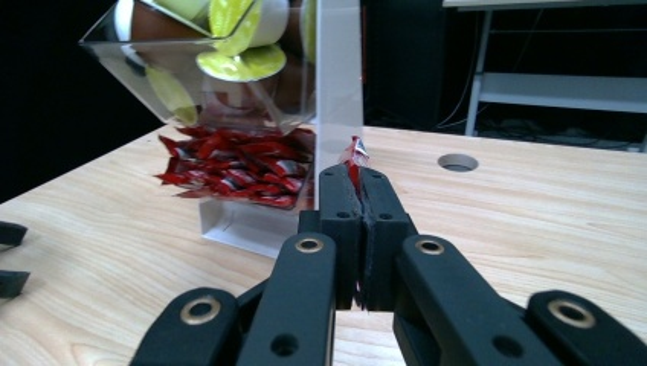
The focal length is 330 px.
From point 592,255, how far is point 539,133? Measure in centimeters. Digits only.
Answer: 192.0
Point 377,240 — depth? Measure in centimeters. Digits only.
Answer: 7.8
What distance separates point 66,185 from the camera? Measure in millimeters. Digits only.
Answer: 482
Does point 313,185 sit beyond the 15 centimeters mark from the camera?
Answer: Yes
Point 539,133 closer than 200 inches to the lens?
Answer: Yes
